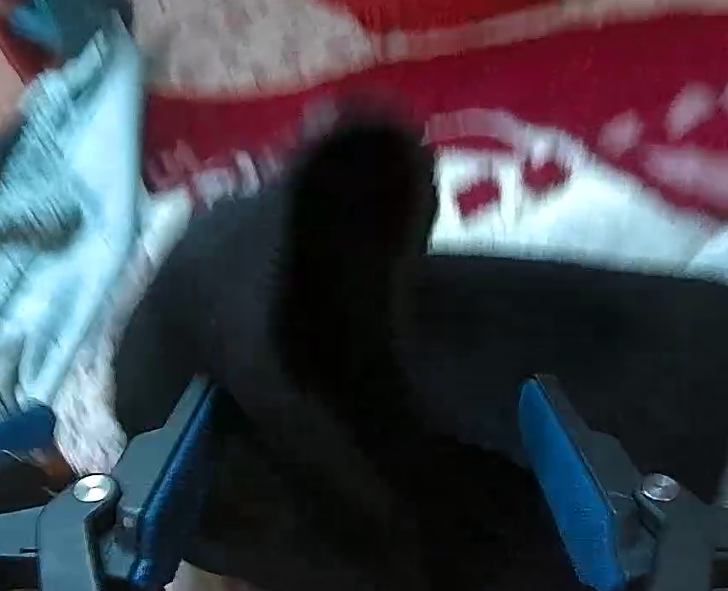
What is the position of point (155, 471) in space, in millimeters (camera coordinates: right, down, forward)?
(-38, 33, 87)

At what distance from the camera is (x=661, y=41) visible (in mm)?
190

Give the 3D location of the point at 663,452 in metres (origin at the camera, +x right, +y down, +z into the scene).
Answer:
(0.073, 0.040, 0.111)

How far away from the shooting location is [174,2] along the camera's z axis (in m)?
0.69

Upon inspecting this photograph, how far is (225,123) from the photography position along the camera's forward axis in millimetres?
504

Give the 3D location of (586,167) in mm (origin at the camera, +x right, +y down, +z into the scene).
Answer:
(86, -48, 187)

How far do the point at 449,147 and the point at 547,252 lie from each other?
8.9cm

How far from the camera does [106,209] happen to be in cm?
52.1

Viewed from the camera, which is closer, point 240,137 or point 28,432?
point 28,432

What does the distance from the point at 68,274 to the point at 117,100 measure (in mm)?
227

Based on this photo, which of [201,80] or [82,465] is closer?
[82,465]

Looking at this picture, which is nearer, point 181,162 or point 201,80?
point 181,162

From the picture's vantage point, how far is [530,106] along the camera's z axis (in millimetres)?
224

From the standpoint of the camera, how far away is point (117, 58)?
598 mm

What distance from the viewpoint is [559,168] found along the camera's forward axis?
19.5 centimetres

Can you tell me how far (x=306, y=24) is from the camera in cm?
54.7

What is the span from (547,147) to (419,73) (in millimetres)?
133

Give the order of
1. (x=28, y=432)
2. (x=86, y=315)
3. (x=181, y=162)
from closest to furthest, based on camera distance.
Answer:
(x=28, y=432)
(x=86, y=315)
(x=181, y=162)

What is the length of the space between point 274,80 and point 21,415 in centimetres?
50.1

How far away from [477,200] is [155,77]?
574 mm

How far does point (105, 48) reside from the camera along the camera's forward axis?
0.62 metres

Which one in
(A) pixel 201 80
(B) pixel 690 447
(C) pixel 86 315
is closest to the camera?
(B) pixel 690 447

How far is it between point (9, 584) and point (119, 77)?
0.66 m
